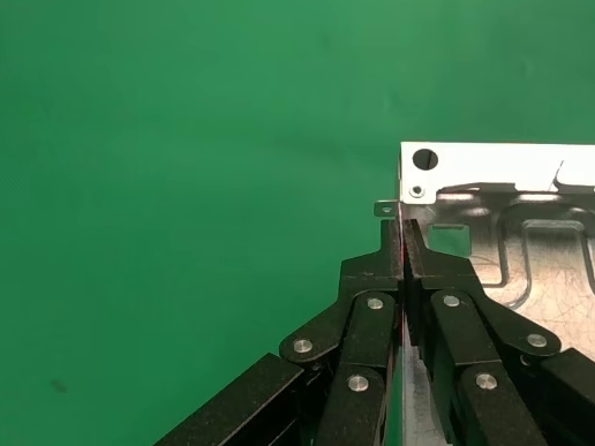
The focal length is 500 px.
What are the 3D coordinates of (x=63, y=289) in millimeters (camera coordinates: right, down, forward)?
(-102, 30, 240)

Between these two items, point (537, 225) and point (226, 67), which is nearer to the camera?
point (537, 225)

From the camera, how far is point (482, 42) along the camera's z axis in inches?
10.80

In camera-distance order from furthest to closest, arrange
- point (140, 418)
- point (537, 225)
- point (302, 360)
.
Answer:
point (140, 418), point (537, 225), point (302, 360)

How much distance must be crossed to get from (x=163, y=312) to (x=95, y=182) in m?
0.07

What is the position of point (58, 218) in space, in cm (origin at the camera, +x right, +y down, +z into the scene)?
(-10.8, -0.2, 24.8)

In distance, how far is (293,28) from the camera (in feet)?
0.90

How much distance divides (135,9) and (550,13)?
231 mm

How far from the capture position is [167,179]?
0.25 m

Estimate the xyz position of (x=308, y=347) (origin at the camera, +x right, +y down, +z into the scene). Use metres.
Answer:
(0.002, 0.025, 0.102)

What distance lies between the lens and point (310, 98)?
0.868 ft

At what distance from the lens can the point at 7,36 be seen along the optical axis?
0.27 metres

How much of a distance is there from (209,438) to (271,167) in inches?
7.23

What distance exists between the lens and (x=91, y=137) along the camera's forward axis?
0.846 ft

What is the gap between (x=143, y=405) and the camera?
0.23 meters

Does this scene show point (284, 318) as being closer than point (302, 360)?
No

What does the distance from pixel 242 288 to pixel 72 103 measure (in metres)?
0.12

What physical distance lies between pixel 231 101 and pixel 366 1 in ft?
0.32

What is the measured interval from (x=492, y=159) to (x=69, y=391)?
0.20 metres

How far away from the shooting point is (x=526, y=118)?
0.26 metres

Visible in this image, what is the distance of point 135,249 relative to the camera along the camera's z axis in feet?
0.80

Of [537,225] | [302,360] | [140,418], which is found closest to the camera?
[302,360]

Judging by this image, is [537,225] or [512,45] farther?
[512,45]
